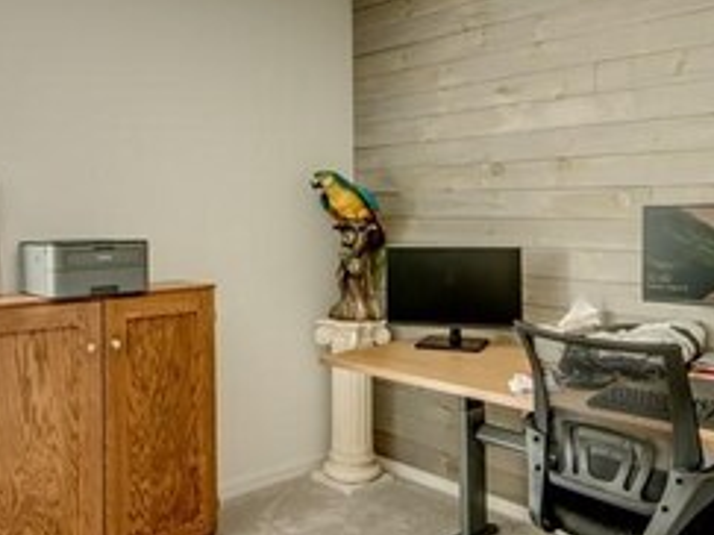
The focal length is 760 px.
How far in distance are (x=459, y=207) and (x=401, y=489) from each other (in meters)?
1.36

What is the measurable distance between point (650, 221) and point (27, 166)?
7.37ft

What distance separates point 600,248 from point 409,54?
1.34m

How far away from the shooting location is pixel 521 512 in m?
3.37

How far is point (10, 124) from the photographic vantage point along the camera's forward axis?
268 centimetres

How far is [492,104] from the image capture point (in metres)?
3.36

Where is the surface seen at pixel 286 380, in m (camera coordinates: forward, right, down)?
(3.72, -0.36, 0.54)

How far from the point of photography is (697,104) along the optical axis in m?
2.75

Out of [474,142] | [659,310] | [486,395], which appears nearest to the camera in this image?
[486,395]

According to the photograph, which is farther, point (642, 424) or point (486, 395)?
point (486, 395)

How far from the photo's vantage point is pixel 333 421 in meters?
3.78

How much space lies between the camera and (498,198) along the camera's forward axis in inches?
133

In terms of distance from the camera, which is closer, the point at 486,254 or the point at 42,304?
the point at 42,304

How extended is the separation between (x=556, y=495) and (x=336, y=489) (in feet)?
5.38

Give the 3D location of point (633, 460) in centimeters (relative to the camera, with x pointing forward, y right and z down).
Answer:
(200, 68, 48)

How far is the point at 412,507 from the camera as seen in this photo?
3470 mm

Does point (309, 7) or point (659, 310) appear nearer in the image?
point (659, 310)

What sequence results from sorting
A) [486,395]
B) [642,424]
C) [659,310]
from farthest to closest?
[659,310] → [486,395] → [642,424]

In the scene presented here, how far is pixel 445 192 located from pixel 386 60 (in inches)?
30.4

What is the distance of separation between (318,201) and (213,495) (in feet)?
4.96

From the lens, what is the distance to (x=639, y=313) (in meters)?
2.95

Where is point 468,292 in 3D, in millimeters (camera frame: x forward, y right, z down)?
(3200, 447, 93)

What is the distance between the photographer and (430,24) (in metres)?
3.58
